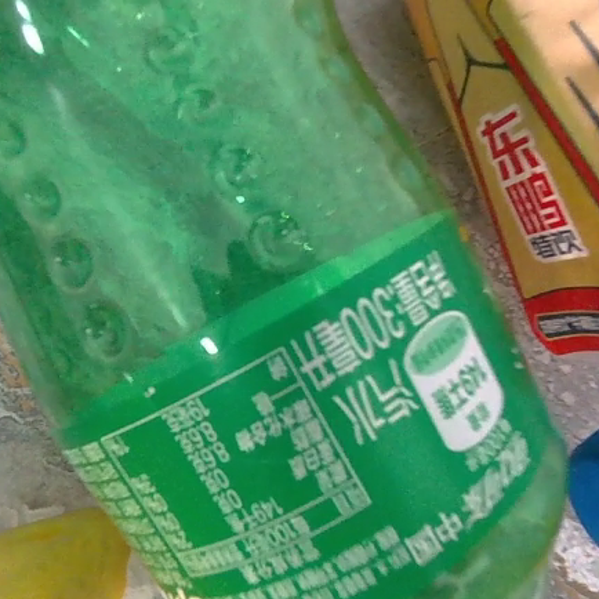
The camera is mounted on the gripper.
- Should a rope on the red-and-yellow labelled bottle at [598, 180] be pulled rightwards to centre it in the frame?
- No
- Discarding the one that sits higher in the picture, which of the red-and-yellow labelled bottle at [598, 180] or the green bottle at [280, 345] is kept?
- The green bottle
- Which half of the photo, left or right, would you crop off to get rid of the red-and-yellow labelled bottle at [598, 180]?
- Right
- If you slide a sheet of paper down over the printed photo from its top edge, which of the green bottle at [280, 345] or the red-and-yellow labelled bottle at [598, 180] gets hidden first?
- The red-and-yellow labelled bottle
- In a camera coordinate system whose z axis points into the scene, would the red-and-yellow labelled bottle at [598, 180] sit at a lower z than the green bottle at [280, 345]?
- No
